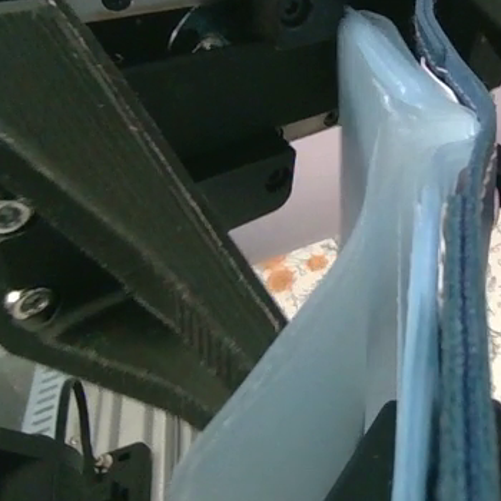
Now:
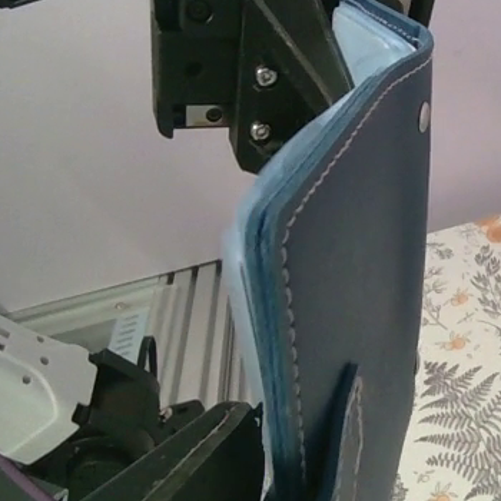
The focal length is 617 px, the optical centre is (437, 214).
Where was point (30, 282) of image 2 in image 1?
out of view
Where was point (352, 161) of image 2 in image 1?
moved
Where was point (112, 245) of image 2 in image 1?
hidden
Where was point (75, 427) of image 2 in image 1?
out of view
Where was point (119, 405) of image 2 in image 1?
out of view
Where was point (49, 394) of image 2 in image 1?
out of view
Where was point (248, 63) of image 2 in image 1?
moved
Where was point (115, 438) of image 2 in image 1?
out of view
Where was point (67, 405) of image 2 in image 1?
out of view
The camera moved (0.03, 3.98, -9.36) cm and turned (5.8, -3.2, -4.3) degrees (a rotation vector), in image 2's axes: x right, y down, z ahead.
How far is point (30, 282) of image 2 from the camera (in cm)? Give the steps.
In image 1: out of view, so can't triangulate
Estimated depth ≈ 71.2 cm
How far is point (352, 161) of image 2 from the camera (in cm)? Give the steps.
In image 1: it moved, so can't triangulate
Estimated depth ≈ 9.2 cm
